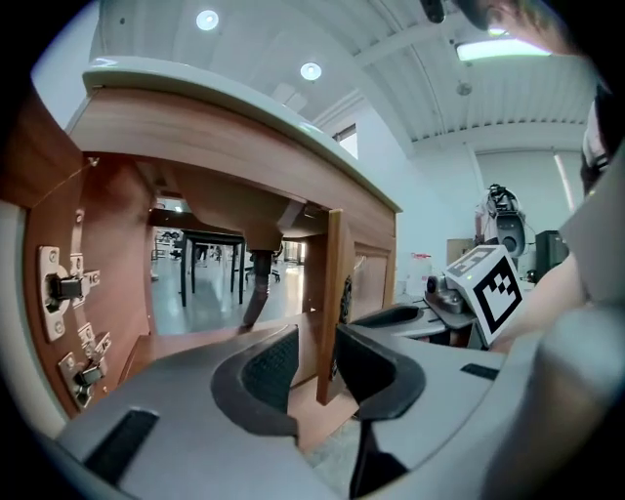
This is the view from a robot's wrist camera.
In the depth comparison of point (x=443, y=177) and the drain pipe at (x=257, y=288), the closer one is the drain pipe at (x=257, y=288).
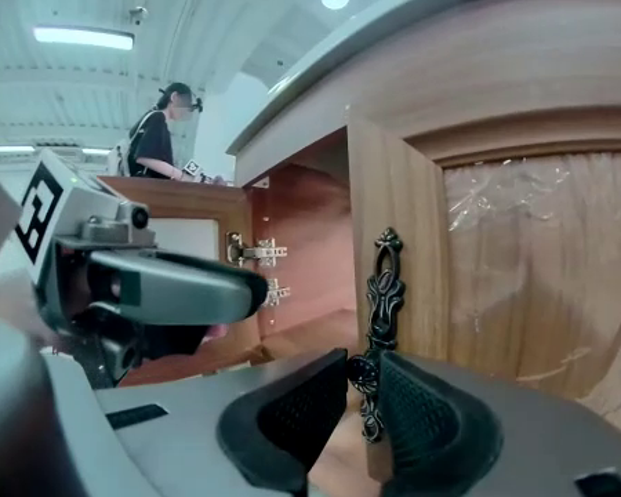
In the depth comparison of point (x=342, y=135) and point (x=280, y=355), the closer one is point (x=342, y=135).
